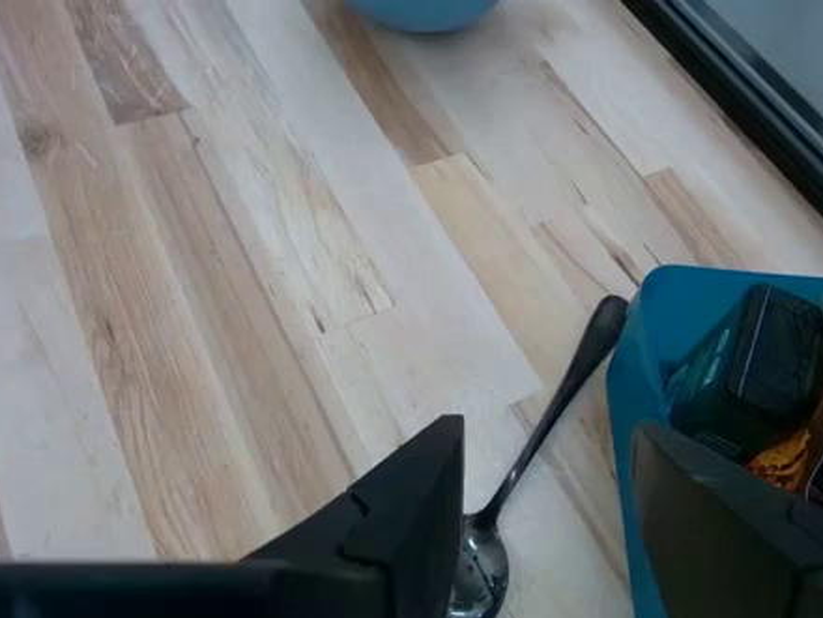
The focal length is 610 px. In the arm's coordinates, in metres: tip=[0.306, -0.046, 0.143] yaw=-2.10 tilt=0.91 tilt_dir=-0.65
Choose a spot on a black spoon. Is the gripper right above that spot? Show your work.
Black spoon: at (483, 564)
Spot straight below the gripper: (457, 587)
Error right in the picture ≈ 0.007 m
Error up in the picture ≈ 0.005 m
Picture right, in the arm's axes = (cos(yaw), sin(yaw)) = (cos(-2.10), sin(-2.10)) = (-0.505, -0.863)
Picture up, in the arm's axes = (-sin(yaw), cos(yaw)) = (0.863, -0.505)
Move = error right × picture right + error up × picture up = 0.007 × (-0.505, -0.863) + 0.005 × (0.863, -0.505) = (0.001, -0.009) m
Target = tip + move = (0.306, -0.046) + (0.001, -0.009) = (0.307, -0.055) m
Length of the move = √(0.001² + (-0.009)²) = 0.009 m
Lined up (within 0.02 m)? 0.009 < 0.02, so yes
